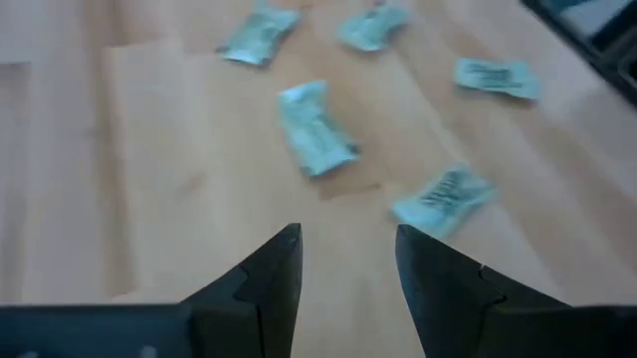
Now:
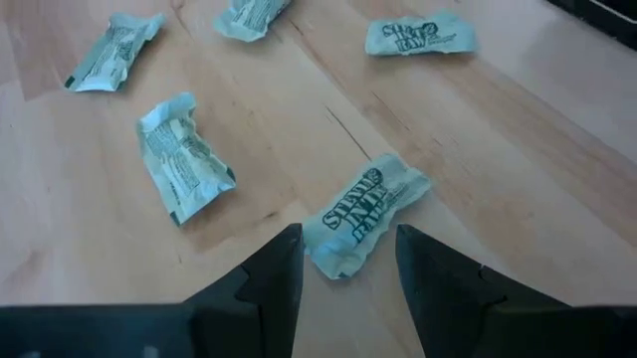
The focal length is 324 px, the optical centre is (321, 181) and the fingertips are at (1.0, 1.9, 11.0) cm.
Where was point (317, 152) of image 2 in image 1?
[413, 149]
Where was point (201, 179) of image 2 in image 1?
[331, 147]
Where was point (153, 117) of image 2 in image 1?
[295, 94]
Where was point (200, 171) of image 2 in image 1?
[330, 141]
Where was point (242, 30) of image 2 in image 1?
[360, 40]
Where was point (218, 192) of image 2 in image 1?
[341, 159]
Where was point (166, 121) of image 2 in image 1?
[304, 99]
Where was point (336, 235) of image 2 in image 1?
[429, 211]
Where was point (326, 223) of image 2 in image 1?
[421, 202]
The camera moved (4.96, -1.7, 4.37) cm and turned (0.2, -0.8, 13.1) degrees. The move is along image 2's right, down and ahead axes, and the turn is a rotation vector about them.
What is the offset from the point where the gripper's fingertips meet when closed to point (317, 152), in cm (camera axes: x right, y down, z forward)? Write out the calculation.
Same point in image 1: (413, 149)
Lens distortion: small
With the camera's turn undone = (413, 149) rotated by (-0.2, 0.8, -13.1) degrees = (408, 129)
Shift in x = 408 - 317 = 91 px
Pixels from centre = 408 - 321 = 87 px
Depth = (focal length * move right - pixels from centre * move ahead) / shift = (324 * 4.96 - 87 * 4.37) / 91 = (1607.04 - 380.19) / 91 = 1226.85 / 91 = 13.5 cm
Right of the camera = (x - centre x) * depth / focal length = (317 - 321) * 13.5 / 324 = -0.2 cm
Down from the camera = (y - centre y) * depth / focal length = (152 - 181) * 13.5 / 324 = -1.2 cm
From the fingertips = (right, down, depth) - fingertips = (-0.2, -1.2, 13.5) - (1.0, 1.9, 11.0) = (-1.2, -3.1, 2.5) cm
Between the fingers? no
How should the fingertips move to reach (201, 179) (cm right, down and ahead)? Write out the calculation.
Same point in image 1: (331, 147)
Lens distortion: small
With the camera's turn undone = (331, 147) rotated by (-0.2, 0.8, -13.1) degrees = (328, 146)
Shift in x = 328 - 201 = 127 px
Pixels from centre = 328 - 321 = 7 px
Depth = (focal length * move right - pixels from centre * move ahead) / shift = (324 * 4.96 - 7 * 4.37) / 127 = (1607.04 - 30.59) / 127 = 1576.45 / 127 = 12.4 cm
Right of the camera = (x - centre x) * depth / focal length = (201 - 321) * 12.4 / 324 = -4.6 cm
Down from the camera = (y - centre y) * depth / focal length = (179 - 181) * 12.4 / 324 = -0.1 cm
From the fingertips = (right, down, depth) - fingertips = (-4.6, -0.1, 12.4) - (1.0, 1.9, 11.0) = (-5.6, -2.0, 1.4) cm
Between the fingers? no
